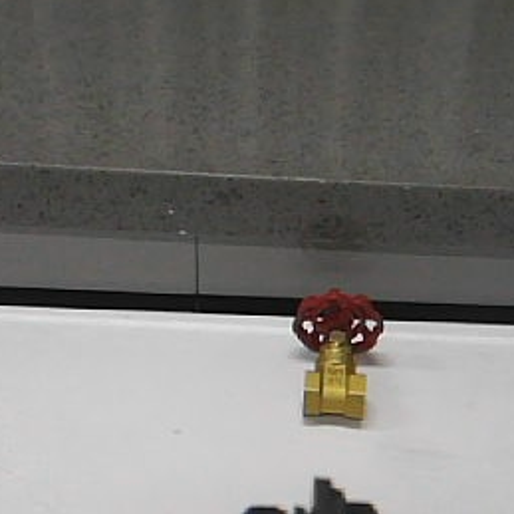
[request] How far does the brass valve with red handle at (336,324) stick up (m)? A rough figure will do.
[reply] The brass valve with red handle at (336,324) stands 0.04 metres high.
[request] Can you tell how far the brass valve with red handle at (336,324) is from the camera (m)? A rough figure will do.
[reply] The brass valve with red handle at (336,324) appears at a camera distance of 0.56 metres.
